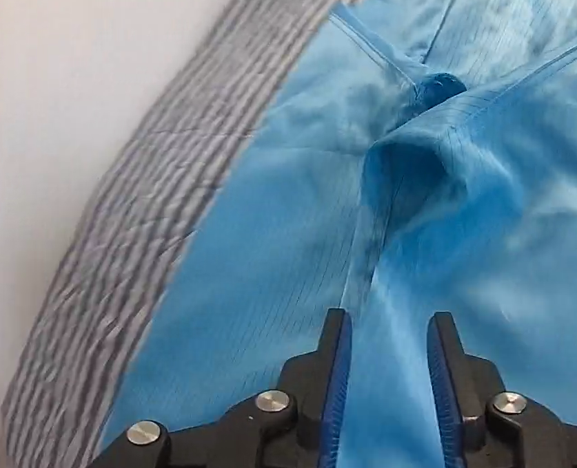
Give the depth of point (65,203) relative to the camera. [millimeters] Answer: 497 millimeters
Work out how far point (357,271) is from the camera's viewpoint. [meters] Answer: 0.196 meters
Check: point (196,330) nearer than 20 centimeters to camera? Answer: nope
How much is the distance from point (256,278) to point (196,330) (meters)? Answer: 0.047 meters
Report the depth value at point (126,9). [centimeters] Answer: 49.1 centimeters
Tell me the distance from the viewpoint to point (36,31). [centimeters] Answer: 41.3 centimeters
